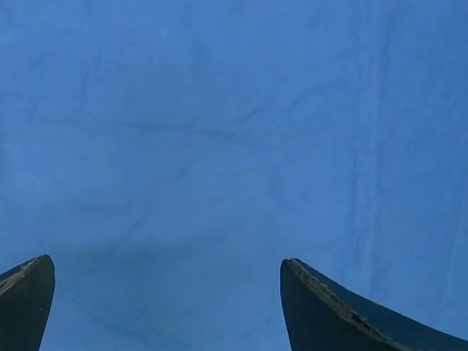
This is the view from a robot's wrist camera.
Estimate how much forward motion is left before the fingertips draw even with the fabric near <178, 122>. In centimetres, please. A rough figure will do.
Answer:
The fabric near <178, 122>: 18 cm.
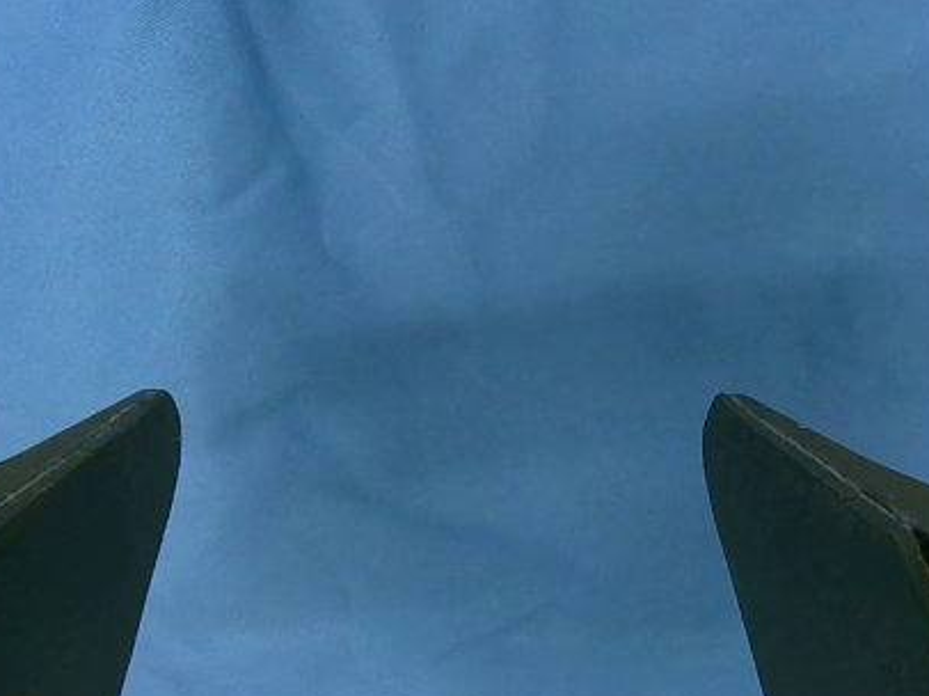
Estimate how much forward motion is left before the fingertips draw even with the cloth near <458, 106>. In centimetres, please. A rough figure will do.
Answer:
The cloth near <458, 106>: 10 cm.
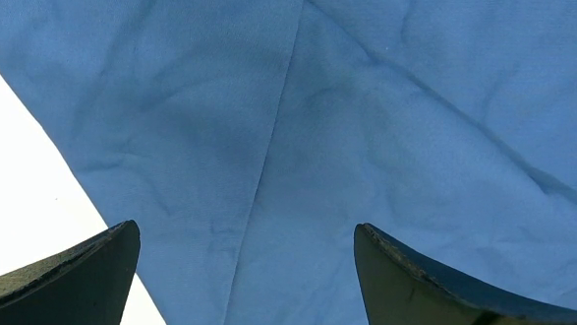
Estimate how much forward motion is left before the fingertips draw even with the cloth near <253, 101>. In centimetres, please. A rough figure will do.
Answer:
The cloth near <253, 101>: 10 cm.
